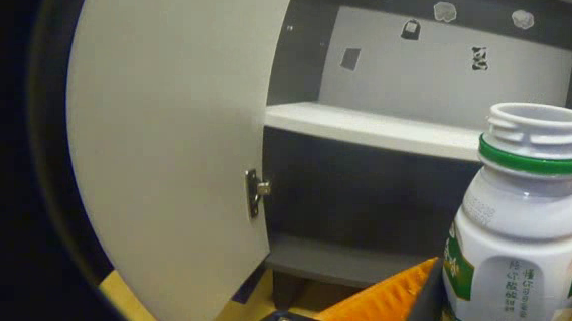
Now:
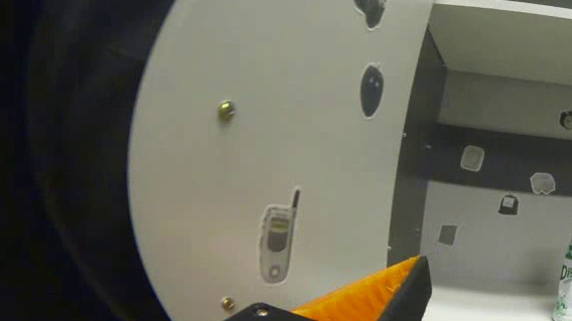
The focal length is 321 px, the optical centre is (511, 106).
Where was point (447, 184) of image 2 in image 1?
[356, 9]
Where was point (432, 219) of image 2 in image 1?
[338, 43]
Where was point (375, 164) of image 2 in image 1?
out of view
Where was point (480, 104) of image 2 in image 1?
out of view
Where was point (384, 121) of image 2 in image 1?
out of view
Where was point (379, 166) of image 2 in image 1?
out of view
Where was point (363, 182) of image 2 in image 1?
out of view
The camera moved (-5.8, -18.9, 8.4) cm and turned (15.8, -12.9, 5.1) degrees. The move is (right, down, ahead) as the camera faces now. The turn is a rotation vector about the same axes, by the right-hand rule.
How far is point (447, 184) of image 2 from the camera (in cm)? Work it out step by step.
Match in image 1: (356, 9)
Lens distortion: too large to triangulate
Depth by eye ≈ 57.2 cm
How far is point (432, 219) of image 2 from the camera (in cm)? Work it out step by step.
Match in image 1: (338, 43)
Lens distortion: too large to triangulate
Depth by eye ≈ 55.5 cm
